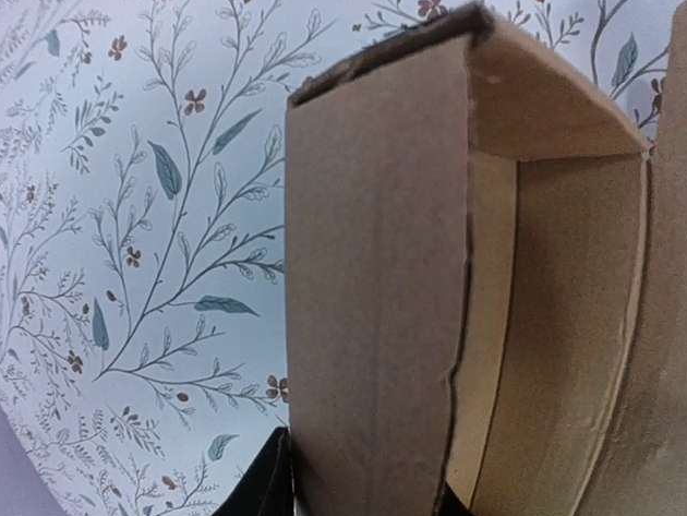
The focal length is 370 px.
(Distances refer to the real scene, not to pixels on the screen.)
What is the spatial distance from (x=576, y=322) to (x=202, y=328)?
0.543 ft

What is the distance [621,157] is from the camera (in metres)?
0.107

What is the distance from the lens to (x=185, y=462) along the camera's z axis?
0.189 meters

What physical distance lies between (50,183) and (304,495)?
246 millimetres

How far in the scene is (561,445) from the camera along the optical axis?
12.7 centimetres

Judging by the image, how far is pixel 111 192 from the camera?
0.582 ft

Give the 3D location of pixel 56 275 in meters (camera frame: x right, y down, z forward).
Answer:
(-0.196, 0.013, 0.202)

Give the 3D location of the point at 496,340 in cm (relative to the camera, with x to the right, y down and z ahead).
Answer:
(6.0, 3.2, 13.4)

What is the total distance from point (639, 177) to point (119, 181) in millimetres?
242

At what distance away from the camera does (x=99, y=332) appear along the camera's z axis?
194 millimetres

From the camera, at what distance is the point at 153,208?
170 millimetres

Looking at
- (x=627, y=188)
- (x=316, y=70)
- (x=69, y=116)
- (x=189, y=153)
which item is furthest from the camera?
(x=69, y=116)

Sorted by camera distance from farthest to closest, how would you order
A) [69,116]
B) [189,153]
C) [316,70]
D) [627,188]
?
[69,116]
[189,153]
[316,70]
[627,188]

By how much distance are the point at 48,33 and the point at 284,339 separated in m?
0.290

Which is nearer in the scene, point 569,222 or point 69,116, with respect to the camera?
point 569,222

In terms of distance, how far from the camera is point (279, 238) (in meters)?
0.153

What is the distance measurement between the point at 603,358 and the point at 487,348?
0.049 m

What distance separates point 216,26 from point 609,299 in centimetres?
20.9

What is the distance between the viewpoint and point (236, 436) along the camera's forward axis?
0.572 feet

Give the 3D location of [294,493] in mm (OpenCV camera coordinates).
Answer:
(-12, 60, 82)

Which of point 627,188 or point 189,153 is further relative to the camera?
point 189,153

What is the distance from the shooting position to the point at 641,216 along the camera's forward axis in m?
0.106

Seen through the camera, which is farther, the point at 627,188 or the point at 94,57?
the point at 94,57
